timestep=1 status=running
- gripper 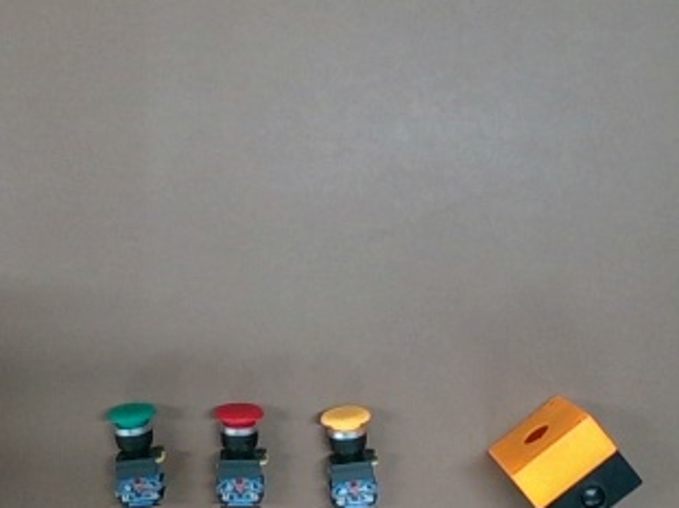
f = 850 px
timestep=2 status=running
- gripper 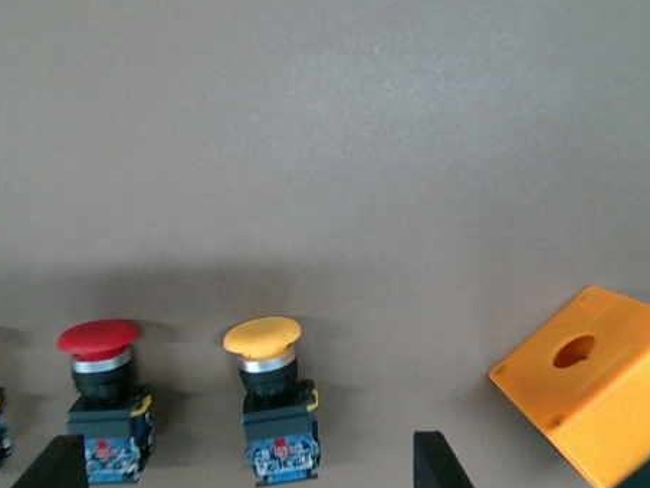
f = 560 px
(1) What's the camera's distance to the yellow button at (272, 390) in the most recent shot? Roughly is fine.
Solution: Maybe 27cm.
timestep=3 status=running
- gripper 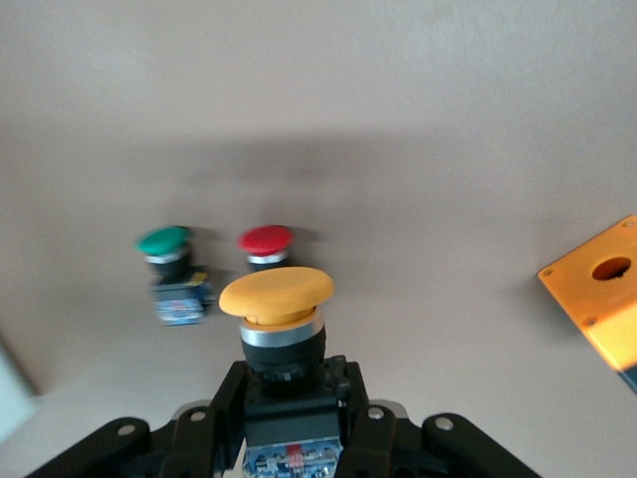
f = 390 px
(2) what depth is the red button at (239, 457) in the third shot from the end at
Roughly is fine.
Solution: Maybe 65cm.
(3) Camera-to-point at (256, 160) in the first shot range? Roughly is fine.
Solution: I'd estimate 66cm.
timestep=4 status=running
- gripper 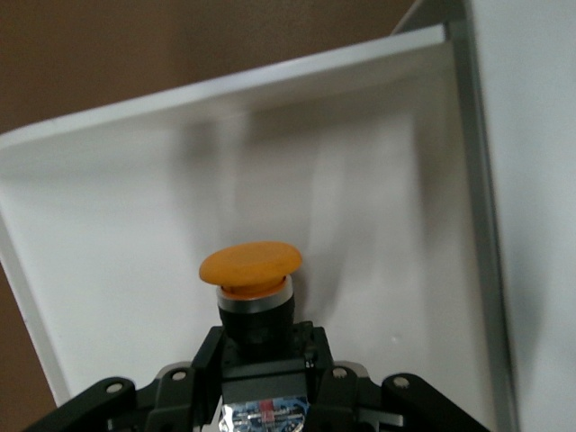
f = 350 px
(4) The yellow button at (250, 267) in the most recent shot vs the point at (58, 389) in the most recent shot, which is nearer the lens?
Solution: Looks like the yellow button at (250, 267) in the most recent shot.
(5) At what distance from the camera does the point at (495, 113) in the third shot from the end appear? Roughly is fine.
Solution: Roughly 29cm from the viewpoint.
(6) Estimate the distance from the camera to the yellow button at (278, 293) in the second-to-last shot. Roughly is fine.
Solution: Maybe 12cm.
